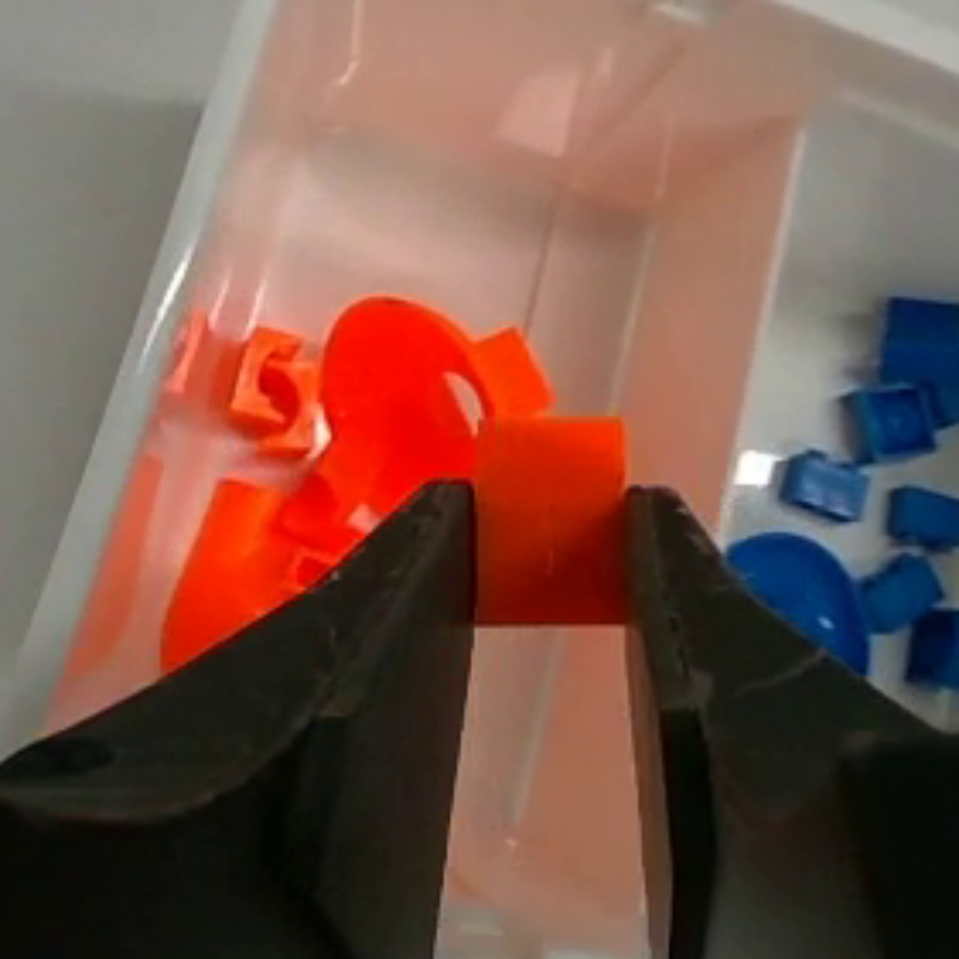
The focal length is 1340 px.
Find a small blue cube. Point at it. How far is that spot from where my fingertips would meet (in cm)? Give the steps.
Where the fingertips would meet: at (566, 513), depth ≈ 14.9 cm
Small blue cube: at (827, 486), depth ≈ 27.3 cm
Forward = object depth − fingertip depth = 27.3 − 14.9 = 12.4 cm
Right of the fingertips ≈ 4.8 cm
Down from the fingertips ≈ 0.8 cm
Total distance = √(forward² + right² + down²) = √(12.4² + 4.8² + 0.8²) = 13.3 cm
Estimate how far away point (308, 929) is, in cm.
7.5
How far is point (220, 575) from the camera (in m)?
0.233
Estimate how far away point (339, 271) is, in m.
0.256
